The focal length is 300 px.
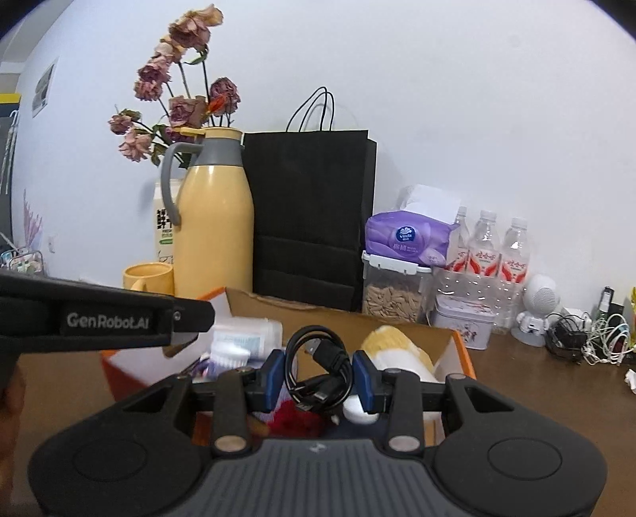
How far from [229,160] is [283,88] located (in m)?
0.29

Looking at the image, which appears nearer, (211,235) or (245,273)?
(211,235)

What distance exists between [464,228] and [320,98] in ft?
1.29

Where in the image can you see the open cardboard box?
(457, 338)

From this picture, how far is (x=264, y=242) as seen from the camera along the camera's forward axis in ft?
1.79

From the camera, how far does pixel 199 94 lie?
612mm

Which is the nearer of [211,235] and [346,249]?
[211,235]

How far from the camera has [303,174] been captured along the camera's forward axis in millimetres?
490

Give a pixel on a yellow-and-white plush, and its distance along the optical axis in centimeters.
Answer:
(398, 354), 26.1 centimeters

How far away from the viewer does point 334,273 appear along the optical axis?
1.672 ft

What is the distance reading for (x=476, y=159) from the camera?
470 mm

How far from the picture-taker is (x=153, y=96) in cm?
46.5

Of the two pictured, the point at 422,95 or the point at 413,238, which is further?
the point at 422,95

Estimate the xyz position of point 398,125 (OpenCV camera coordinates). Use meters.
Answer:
(0.155, -0.315, 0.502)

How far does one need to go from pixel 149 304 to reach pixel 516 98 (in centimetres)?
66.4

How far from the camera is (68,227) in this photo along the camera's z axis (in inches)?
38.24

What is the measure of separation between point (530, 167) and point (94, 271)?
1443 mm

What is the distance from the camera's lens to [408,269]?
0.43 metres

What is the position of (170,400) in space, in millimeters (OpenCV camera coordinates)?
(-41, 32, 71)
